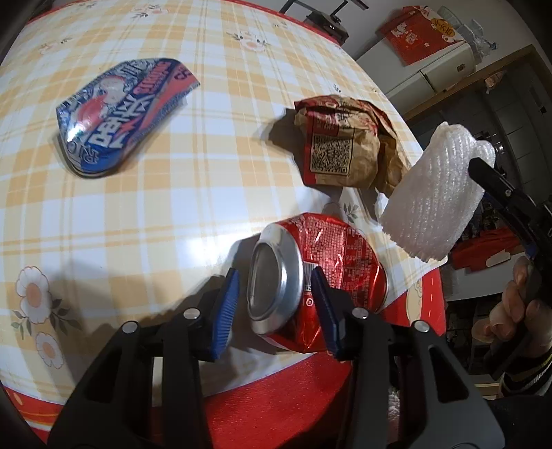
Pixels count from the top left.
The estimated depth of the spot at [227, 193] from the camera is fifteen centimetres.
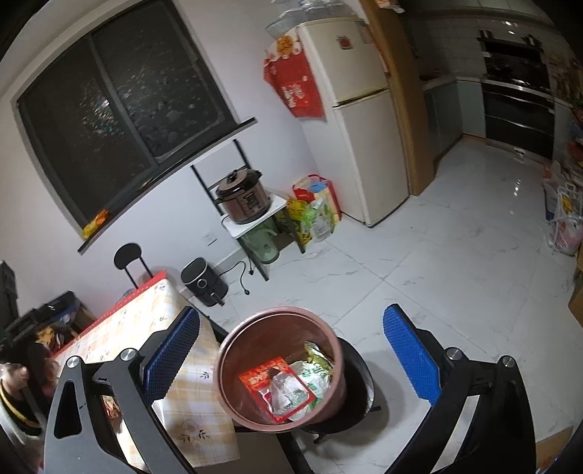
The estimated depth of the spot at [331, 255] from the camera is one hundred fifty centimetres.
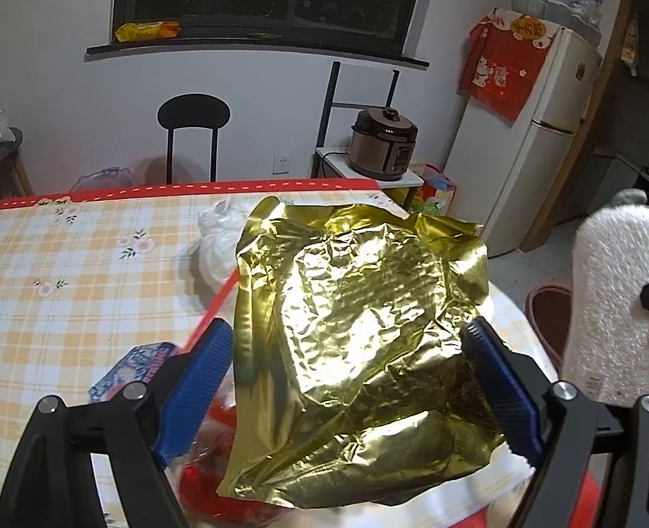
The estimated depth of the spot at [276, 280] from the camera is twelve centimetres.
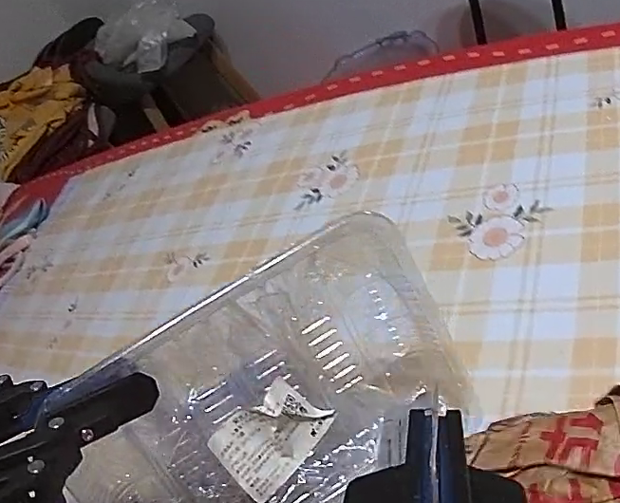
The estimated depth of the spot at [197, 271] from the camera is fifty-four centimetres.
